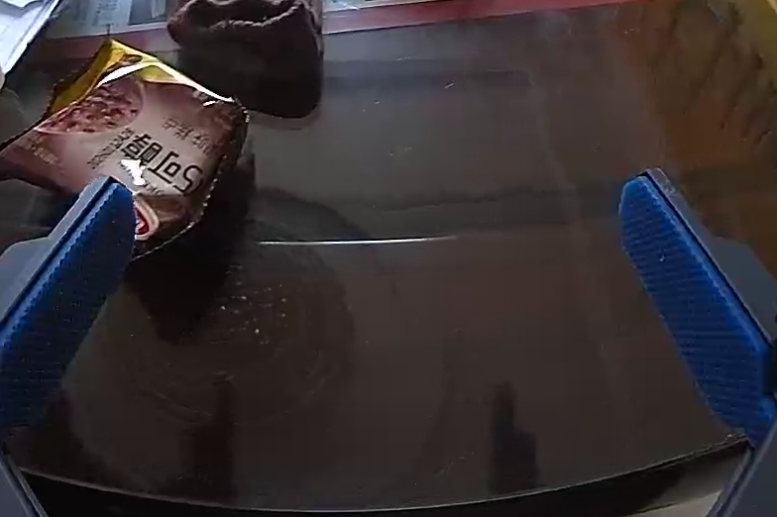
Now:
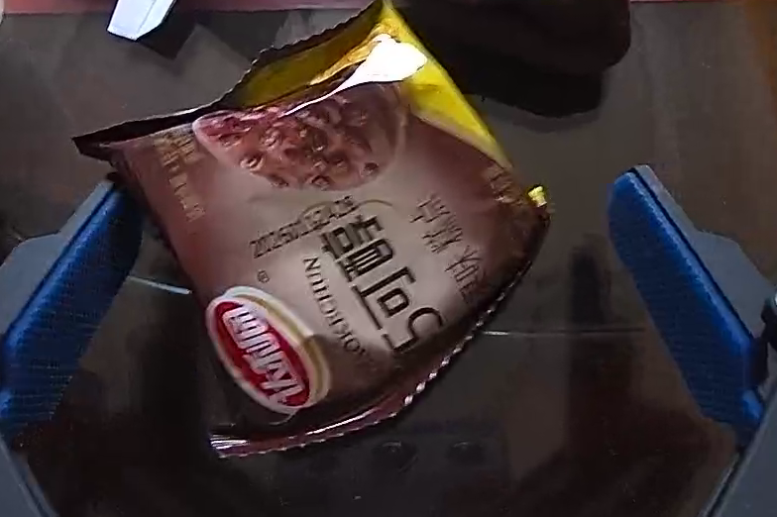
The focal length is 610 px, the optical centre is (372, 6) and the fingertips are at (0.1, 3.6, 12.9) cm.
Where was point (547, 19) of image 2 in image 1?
[256, 43]
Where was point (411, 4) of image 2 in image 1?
[180, 44]
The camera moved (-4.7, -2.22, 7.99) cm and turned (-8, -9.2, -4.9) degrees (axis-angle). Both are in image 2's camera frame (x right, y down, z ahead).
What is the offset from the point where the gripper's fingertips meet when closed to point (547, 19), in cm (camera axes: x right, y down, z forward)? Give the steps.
In image 1: (256, 43)
Lens distortion: small
Without the rotation = (256, 43) rotated by (8, 9.2, 4.9) degrees = (356, -48)
Shift in x = 356 - 547 = -191 px
Pixels from centre = 356 - 372 = -16 px
Depth = (focal length * move right - pixels from centre * move ahead) / shift = (610 * (-4.7) - (-16) * 7.99) / (-191) = (-2867 - (-127.84)) / (-191) = -2739.16 / (-191) = 14.3 cm
Right of the camera = (x - centre x) * depth / focal length = (547 - 372) * 14.3 / 610 = 4.1 cm
Down from the camera = (y - centre y) * depth / focal length = (19 - 6) * 14.3 / 610 = 0.3 cm
Offset = (right, down, depth) - fingertips = (4.1, 0.3, 14.3) - (0.1, 3.6, 12.9) = (4.0, -3.3, 1.4) cm
Would closing now pinch that exact spot? no
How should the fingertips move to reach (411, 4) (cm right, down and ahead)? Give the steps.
In image 1: (180, 44)
Lens distortion: too large to triangulate
Depth by eye: about 14.7 cm
Right of the camera = (x - centre x) * depth / focal length = (411 - 372) * 14.7 / 610 = 0.9 cm
Down from the camera = (y - centre y) * depth / focal length = (4 - 6) * 14.7 / 610 = 0.0 cm
Offset = (right, down, depth) - fingertips = (0.9, 0.0, 14.7) - (0.1, 3.6, 12.9) = (0.8, -3.6, 1.8) cm
Would closing now pinch that exact spot? no
